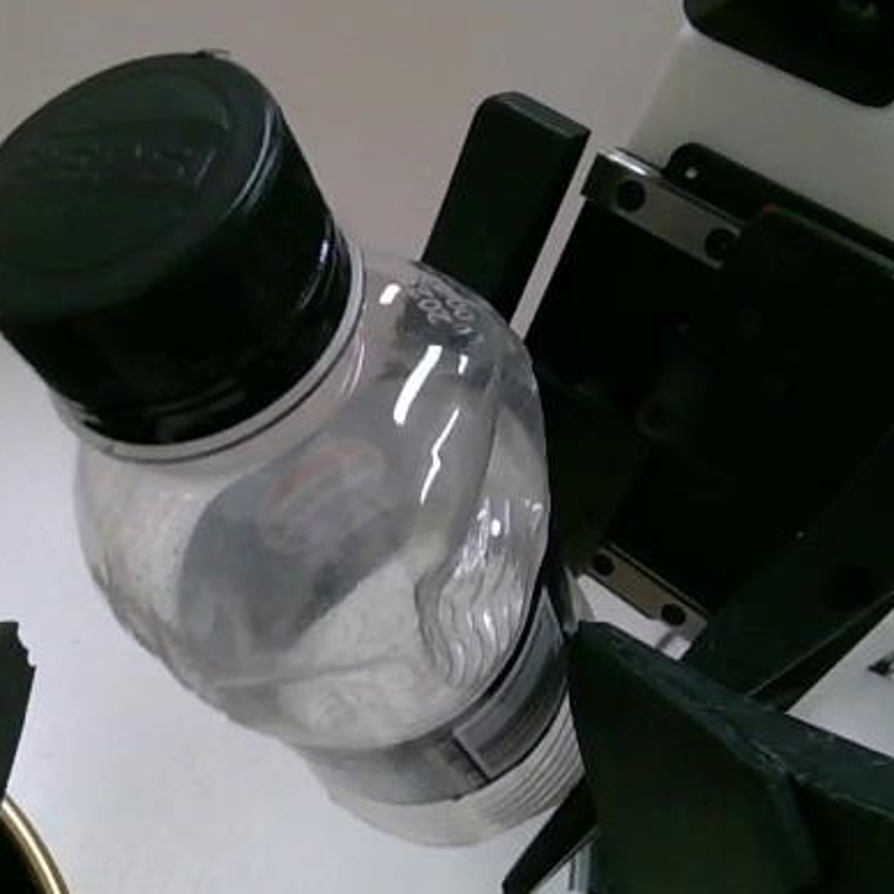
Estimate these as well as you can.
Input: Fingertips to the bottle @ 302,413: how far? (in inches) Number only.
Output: 2.9
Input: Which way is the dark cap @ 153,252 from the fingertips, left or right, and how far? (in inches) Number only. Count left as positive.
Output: 0.3
